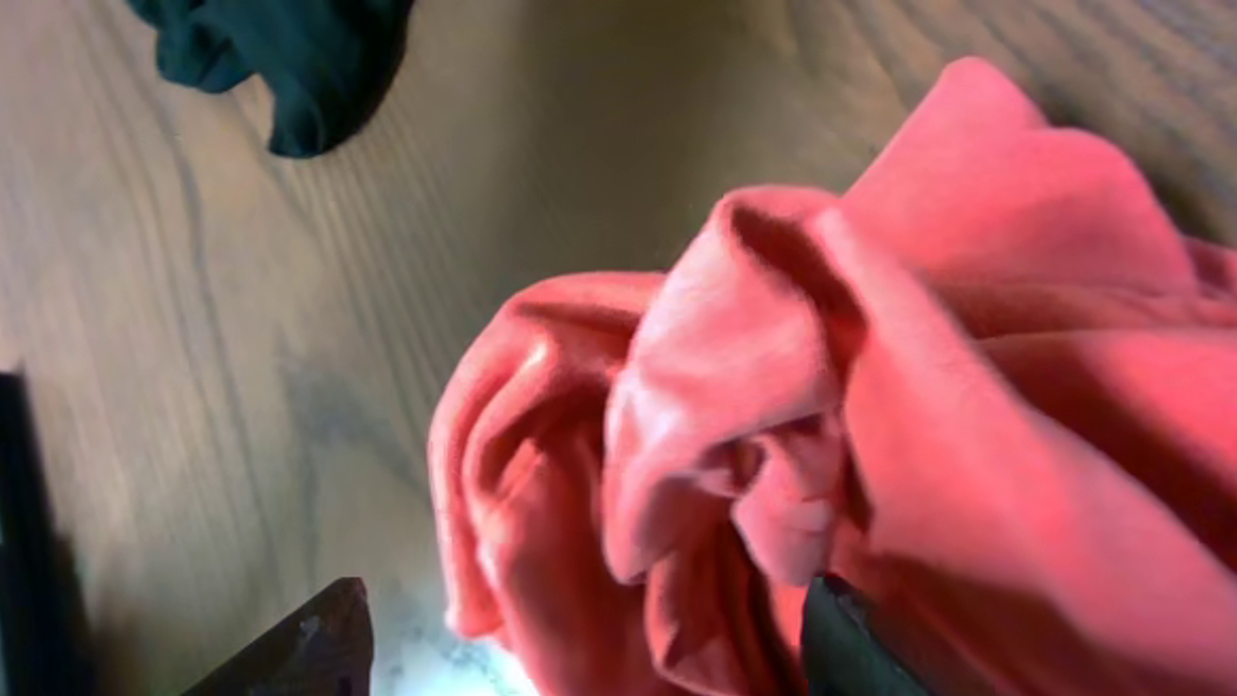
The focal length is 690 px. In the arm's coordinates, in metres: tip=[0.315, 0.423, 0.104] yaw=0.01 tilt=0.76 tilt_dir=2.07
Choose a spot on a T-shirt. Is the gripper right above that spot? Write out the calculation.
T-shirt: at (926, 363)
Spot straight below the gripper: (624, 619)
Gap right in the image ~ 0.045 m
Gap up in the image ~ 0.034 m
Image right, in the arm's axes = (cos(yaw), sin(yaw)) = (cos(0.01), sin(0.01)) = (1.000, 0.010)
Image up, in the arm's axes = (-sin(yaw), cos(yaw)) = (-0.010, 1.000)
Move = gap right * image right + gap up * image up = 0.045 * (1.000, 0.010) + 0.034 * (-0.010, 1.000) = (0.045, 0.034) m
Target = tip + move = (0.315, 0.423) + (0.045, 0.034) = (0.360, 0.457) m
Length of the move = sqrt(0.045**2 + 0.034**2) = 0.056 m
Lined up (within 0.02 m)? 0.056 >= 0.02, so no
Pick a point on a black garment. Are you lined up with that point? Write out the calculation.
Black garment: at (293, 51)
Spot straight below the gripper: (624, 619)
Gap right in the image ~ -0.162 m
Gap up in the image ~ 0.200 m
Image right, in the arm's axes = (cos(yaw), sin(yaw)) = (cos(0.01), sin(0.01)) = (1.000, 0.010)
Image up, in the arm's axes = (-sin(yaw), cos(yaw)) = (-0.010, 1.000)
Move = gap right * image right + gap up * image up = -0.162 * (1.000, 0.010) + 0.200 * (-0.010, 1.000) = (-0.164, 0.198) m
Target = tip + move = (0.315, 0.423) + (-0.164, 0.198) = (0.151, 0.621) m
Length of the move = sqrt((-0.164)**2 + 0.198**2) = 0.257 m
Lined up (within 0.02 m)? 0.257 >= 0.02, so no
